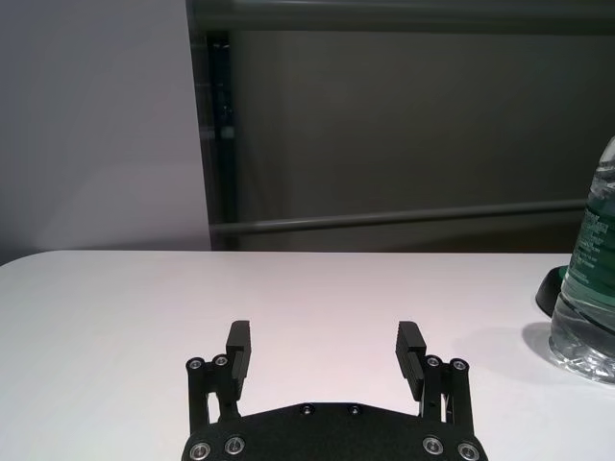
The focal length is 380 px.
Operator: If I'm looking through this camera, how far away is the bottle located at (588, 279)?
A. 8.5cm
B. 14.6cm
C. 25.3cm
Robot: C.
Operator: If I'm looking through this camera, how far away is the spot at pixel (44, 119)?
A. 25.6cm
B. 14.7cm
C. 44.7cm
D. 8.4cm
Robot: C.
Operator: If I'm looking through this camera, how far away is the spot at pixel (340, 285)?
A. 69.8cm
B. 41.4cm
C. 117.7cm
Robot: B.
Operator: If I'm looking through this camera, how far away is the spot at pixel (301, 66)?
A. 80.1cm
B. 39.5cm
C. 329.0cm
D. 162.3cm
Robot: A.
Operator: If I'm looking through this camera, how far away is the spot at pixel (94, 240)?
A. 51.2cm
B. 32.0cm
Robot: A.
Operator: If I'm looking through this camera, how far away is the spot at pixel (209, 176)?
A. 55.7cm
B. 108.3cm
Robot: A.
